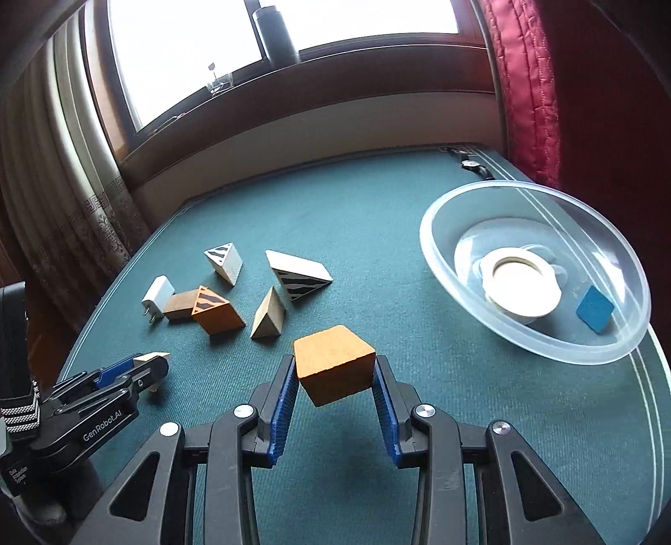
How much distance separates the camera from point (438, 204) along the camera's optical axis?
8.93 inches

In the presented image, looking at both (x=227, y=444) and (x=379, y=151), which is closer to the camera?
(x=227, y=444)

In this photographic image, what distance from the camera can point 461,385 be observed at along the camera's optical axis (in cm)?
14.0

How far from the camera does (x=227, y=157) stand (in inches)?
20.89

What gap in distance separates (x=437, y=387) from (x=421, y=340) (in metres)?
0.04

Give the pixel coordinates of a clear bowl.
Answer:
(461,209)

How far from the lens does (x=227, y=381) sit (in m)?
0.18

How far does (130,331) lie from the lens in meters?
0.26

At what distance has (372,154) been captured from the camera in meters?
0.48

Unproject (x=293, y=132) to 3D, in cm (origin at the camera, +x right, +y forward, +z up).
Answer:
(-10.0, 48.6, 36.1)

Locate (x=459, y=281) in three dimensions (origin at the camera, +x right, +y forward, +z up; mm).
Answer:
(77, 150, 9)

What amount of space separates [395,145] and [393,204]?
0.932ft

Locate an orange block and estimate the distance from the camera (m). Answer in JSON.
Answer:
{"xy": [333, 364], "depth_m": 0.101}

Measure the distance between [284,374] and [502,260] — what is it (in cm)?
17.4

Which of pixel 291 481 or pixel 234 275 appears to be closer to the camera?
pixel 291 481

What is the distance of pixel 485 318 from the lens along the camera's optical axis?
130mm

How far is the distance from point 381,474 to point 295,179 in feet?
1.60

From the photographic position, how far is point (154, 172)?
21.60 inches

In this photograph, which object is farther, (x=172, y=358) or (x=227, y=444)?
(x=172, y=358)
